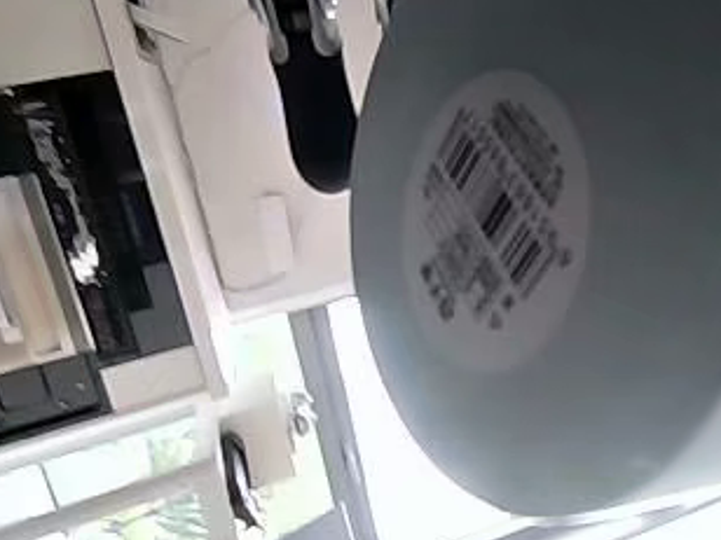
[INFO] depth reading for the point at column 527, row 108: 76 mm
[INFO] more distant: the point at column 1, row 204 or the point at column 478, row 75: the point at column 1, row 204
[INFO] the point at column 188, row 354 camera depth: 1604 mm
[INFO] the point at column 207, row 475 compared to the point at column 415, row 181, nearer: the point at column 415, row 181
